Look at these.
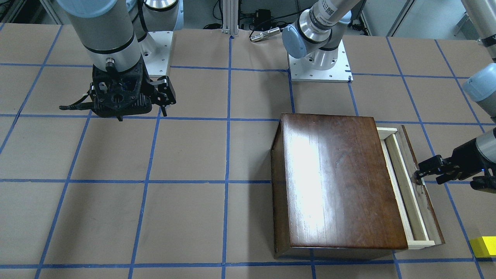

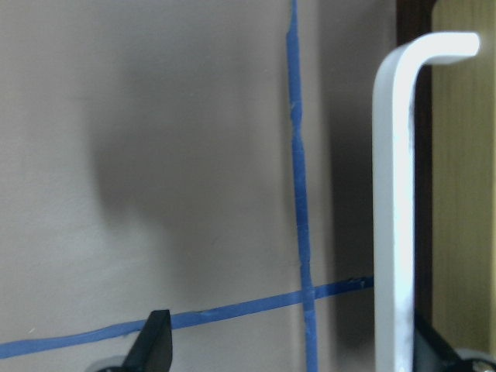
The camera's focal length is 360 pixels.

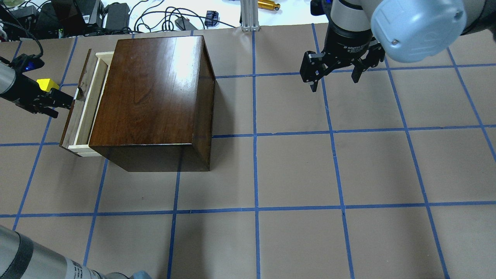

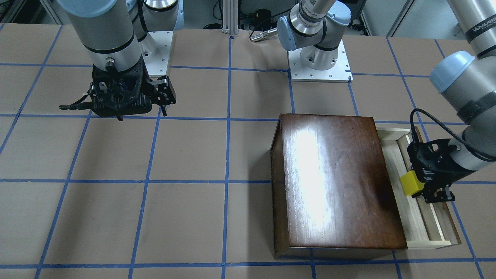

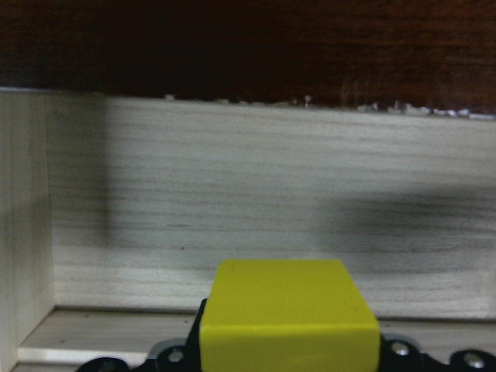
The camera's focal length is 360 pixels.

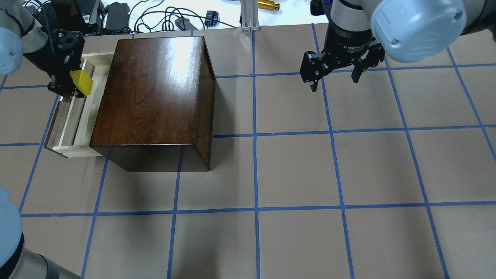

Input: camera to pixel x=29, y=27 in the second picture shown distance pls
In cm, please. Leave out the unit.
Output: 21.7
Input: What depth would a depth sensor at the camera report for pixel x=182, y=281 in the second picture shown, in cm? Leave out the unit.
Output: 25.4
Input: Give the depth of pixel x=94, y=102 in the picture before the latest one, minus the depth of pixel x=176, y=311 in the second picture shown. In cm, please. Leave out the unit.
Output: -10.1
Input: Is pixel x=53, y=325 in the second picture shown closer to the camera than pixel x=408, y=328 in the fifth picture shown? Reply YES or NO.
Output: NO.
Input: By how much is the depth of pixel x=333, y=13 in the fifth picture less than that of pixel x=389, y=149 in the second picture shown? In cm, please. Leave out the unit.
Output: 4.9
